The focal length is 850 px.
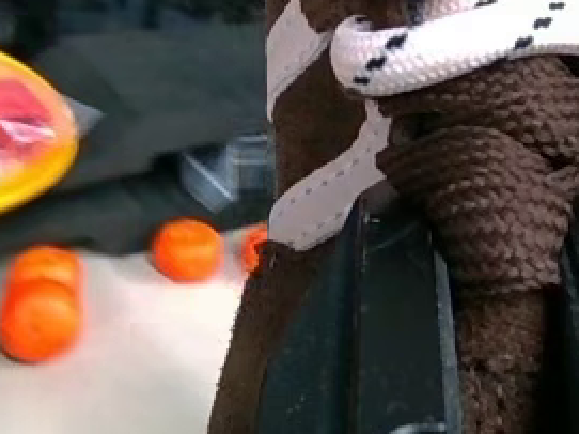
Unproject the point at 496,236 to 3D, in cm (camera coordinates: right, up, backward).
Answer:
(1.8, -0.2, -7.3)

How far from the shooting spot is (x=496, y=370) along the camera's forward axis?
7.1 cm

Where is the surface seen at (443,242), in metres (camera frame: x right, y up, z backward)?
(0.014, -0.002, -0.075)

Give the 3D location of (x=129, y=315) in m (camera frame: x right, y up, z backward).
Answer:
(-0.087, -0.054, -0.485)

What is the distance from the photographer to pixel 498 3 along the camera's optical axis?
7.9 centimetres

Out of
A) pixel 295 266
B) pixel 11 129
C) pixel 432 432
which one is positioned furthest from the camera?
pixel 11 129

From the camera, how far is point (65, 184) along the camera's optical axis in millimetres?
476

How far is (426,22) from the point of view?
3.23 inches

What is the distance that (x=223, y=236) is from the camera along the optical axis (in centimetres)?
54.3

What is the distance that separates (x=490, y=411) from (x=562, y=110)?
30mm

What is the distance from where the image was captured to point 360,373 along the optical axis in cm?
6.3

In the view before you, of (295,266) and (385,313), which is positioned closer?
(385,313)

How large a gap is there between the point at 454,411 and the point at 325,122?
0.180 feet

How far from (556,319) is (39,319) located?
1.263ft

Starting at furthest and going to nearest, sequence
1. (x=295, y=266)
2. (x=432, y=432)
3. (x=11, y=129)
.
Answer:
(x=11, y=129) > (x=295, y=266) > (x=432, y=432)

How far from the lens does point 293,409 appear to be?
64 mm

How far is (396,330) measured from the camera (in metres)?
0.066

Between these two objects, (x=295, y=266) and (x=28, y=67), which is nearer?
(x=295, y=266)

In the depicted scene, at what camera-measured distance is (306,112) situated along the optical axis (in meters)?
0.115

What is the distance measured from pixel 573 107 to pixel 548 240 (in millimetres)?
15

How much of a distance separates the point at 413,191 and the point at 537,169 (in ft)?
0.039

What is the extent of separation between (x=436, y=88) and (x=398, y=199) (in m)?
0.012

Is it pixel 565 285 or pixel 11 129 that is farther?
pixel 11 129
